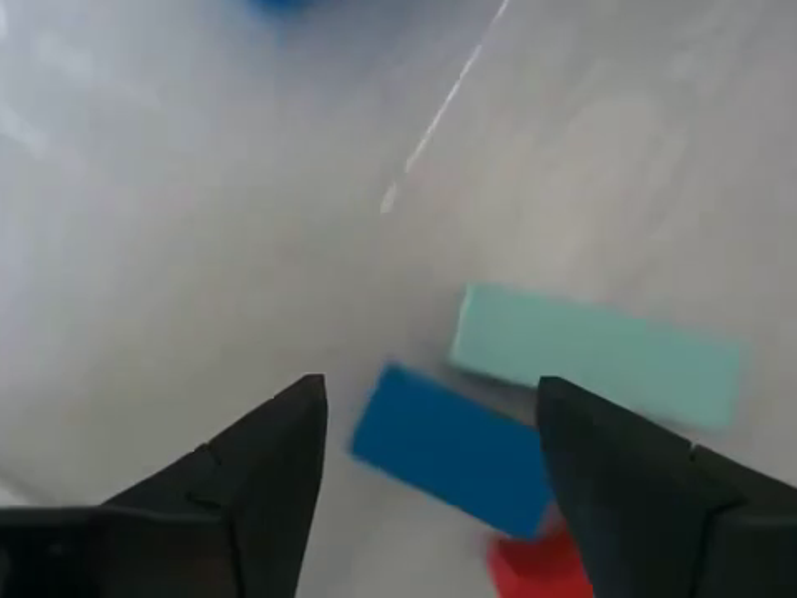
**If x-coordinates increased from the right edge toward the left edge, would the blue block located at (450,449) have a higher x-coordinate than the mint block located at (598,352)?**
yes

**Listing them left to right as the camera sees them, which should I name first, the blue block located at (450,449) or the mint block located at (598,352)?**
the blue block

